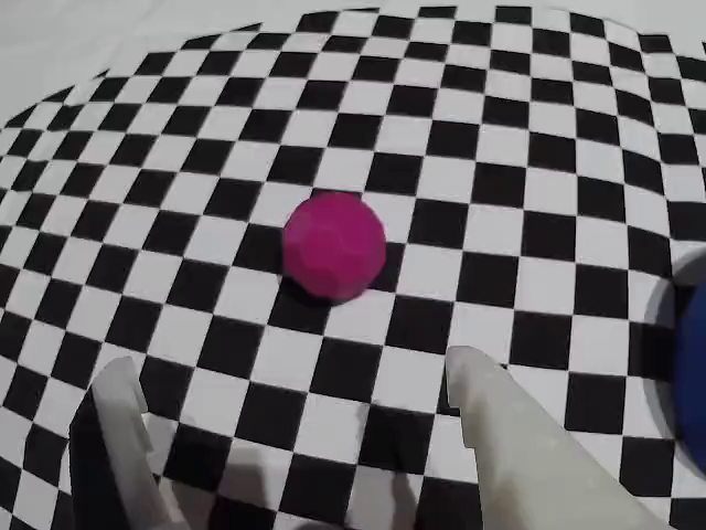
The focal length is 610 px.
### Would the pink ball at column 334, row 234 go between two walls 0.021 metres apart?
no

